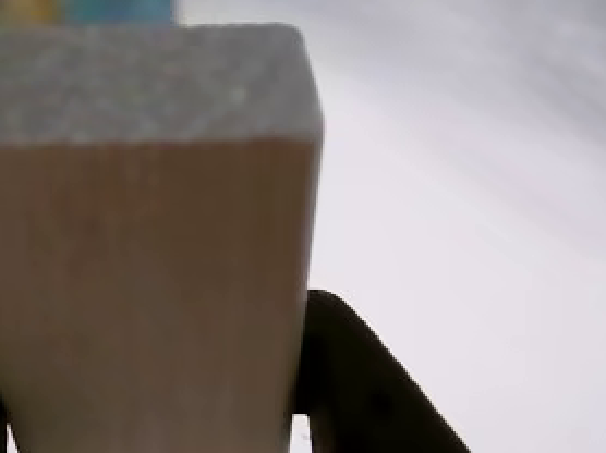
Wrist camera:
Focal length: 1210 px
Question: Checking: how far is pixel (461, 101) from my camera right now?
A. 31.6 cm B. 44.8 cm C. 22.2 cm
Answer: C.

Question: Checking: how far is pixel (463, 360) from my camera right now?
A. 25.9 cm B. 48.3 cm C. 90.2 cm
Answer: A.

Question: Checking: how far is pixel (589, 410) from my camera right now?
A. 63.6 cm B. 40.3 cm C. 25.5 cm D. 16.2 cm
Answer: C.

